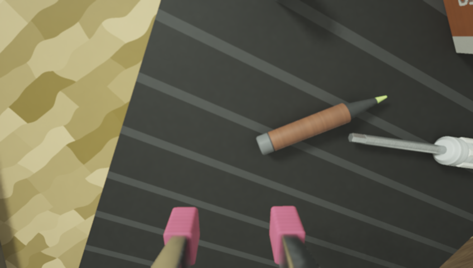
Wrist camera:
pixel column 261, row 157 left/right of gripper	right
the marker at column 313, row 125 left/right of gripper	right
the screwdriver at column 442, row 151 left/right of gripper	right
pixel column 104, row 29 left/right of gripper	left
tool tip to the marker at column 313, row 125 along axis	7 cm
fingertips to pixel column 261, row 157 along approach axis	9 cm
